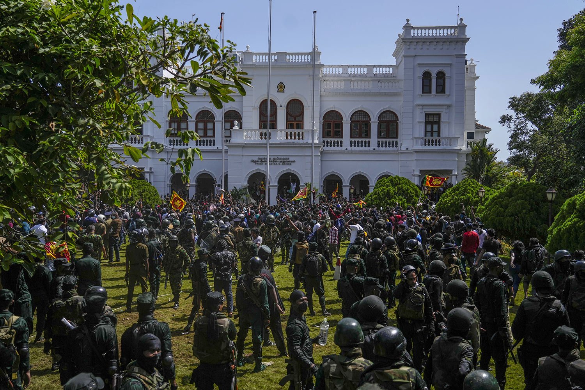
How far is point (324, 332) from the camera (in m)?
6.602
